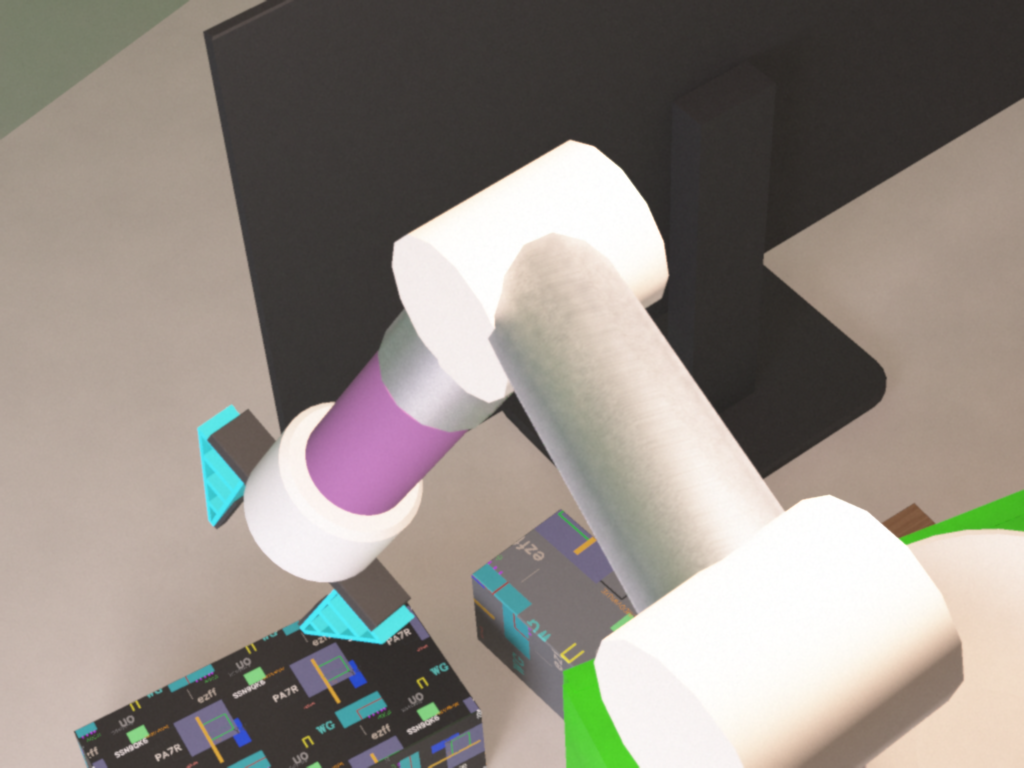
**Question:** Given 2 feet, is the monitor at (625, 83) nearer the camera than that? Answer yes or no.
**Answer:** No.

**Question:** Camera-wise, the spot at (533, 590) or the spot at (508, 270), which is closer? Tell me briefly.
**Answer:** Going with the spot at (508, 270).

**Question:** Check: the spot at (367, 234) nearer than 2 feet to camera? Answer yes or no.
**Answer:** No.

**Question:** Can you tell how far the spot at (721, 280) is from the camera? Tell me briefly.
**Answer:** Close to 4.3 feet.

